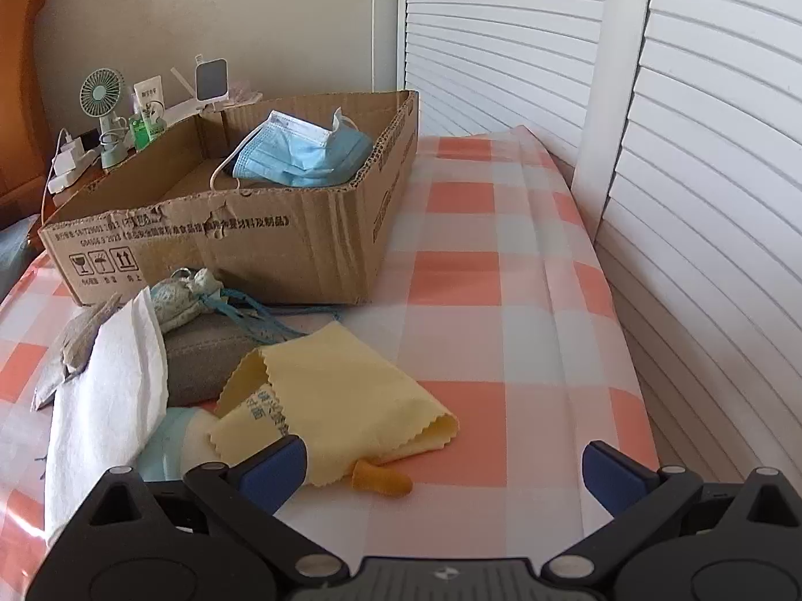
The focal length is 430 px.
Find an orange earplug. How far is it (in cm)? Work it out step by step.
Position in the image: (383, 480)
Opposite edges: (352, 472), (412, 489)
Apparent size = √((412 − 352)² + (489 − 472)²) = 62 px
Physical size ≈ 2.5 cm
Distance from the camera = focal length × physical size ÷ apparent size = 430 × 2.5 ÷ 62 = 17.3 cm
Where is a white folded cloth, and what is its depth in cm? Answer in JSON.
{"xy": [110, 374], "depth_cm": 14.7}
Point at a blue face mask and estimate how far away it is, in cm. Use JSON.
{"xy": [300, 149], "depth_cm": 31.7}
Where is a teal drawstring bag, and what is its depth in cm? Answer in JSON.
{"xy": [185, 293], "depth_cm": 20.3}
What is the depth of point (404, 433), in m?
0.179
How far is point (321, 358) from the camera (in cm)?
19.8
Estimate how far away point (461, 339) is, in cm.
23.5
